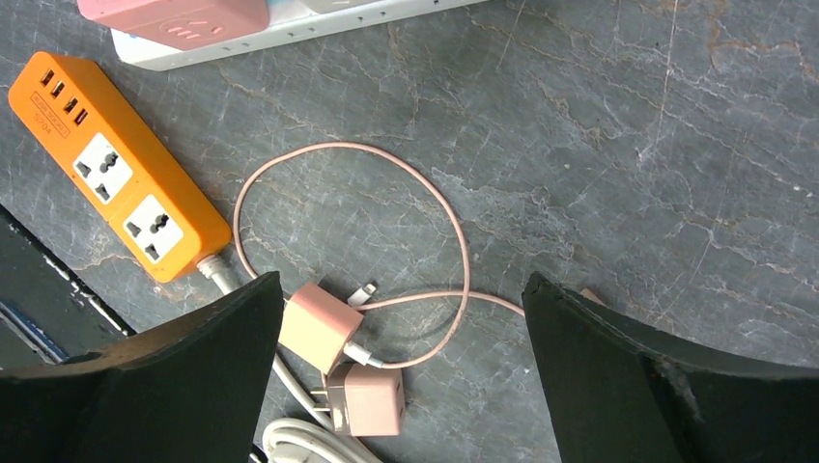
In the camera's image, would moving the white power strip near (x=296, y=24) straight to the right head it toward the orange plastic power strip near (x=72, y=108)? No
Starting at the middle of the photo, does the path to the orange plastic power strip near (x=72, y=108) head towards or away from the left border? Towards
